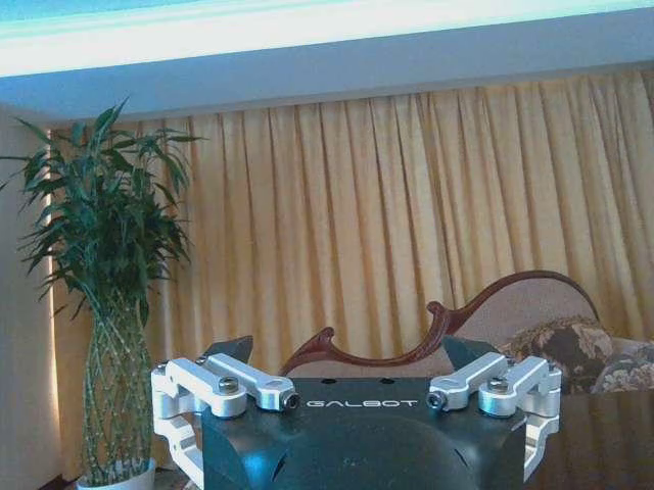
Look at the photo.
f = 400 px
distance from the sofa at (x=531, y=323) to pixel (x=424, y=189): 1.07 m
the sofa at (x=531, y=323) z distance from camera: 1.92 m
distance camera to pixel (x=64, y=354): 2.55 m
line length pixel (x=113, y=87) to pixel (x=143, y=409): 1.70 m
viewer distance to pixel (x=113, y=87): 2.15 m
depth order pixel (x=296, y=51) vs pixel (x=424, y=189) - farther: pixel (x=424, y=189)
